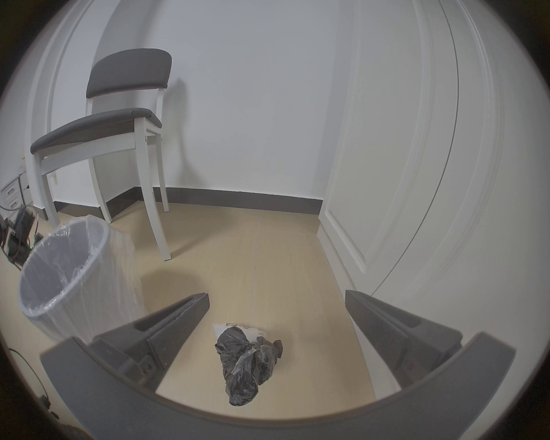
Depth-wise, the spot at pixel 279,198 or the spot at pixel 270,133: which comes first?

the spot at pixel 270,133

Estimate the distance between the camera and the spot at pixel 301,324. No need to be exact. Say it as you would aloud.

thirty-one centimetres

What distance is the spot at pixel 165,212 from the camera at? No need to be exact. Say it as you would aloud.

sixty-six centimetres

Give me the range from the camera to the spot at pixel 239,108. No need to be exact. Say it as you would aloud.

fifty-six centimetres

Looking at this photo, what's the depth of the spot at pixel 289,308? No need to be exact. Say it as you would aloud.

thirty-five centimetres

